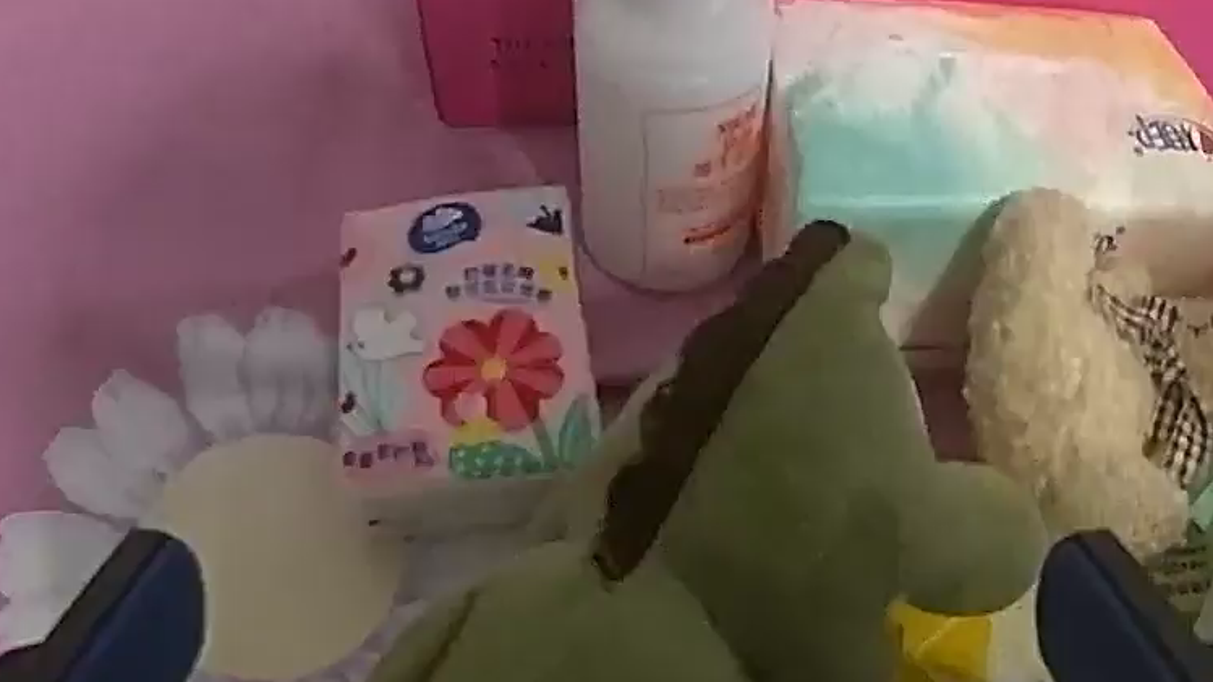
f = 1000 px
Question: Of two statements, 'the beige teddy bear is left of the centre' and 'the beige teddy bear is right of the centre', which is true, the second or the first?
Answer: the second

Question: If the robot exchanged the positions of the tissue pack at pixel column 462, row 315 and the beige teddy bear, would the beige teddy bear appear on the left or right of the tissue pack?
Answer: left

